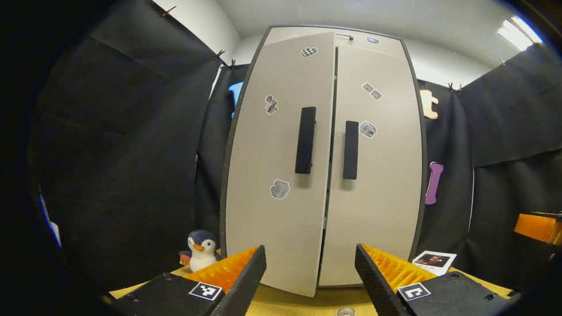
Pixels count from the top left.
> Guess how far the spot at column 382, row 34 is from the lens.
Close to 18 in.
> How far is the spot at column 401, row 99 from where the picture was taken?
Roughly 15 in.
> Please tell me the depth of the spot at column 351, row 211 as seen from the camera.
It's roughly 14 in from the lens.
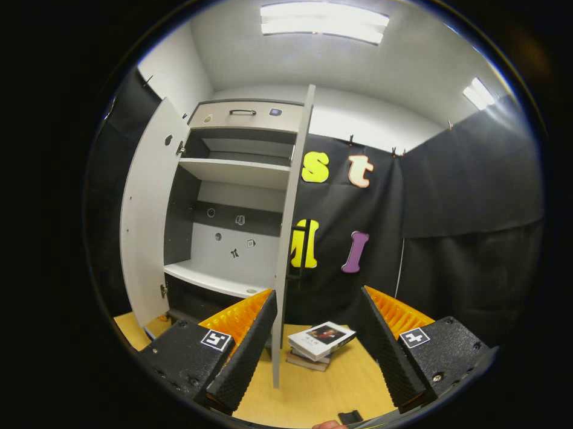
> Guess how far the spot at column 210, row 300 is from the lens.
Close to 29 in.
> How far is the spot at column 317, row 184 from where the picture was taken?
Roughly 40 in.
> Please tell me the depth of the spot at column 207, row 204 as seen from the camera.
It's roughly 32 in from the lens.
